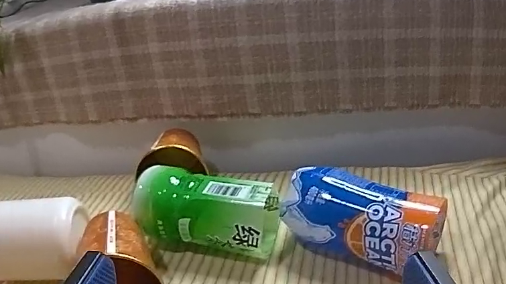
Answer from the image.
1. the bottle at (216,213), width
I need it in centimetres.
About 6 cm across.
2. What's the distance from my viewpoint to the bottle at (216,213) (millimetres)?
That's 314 mm.
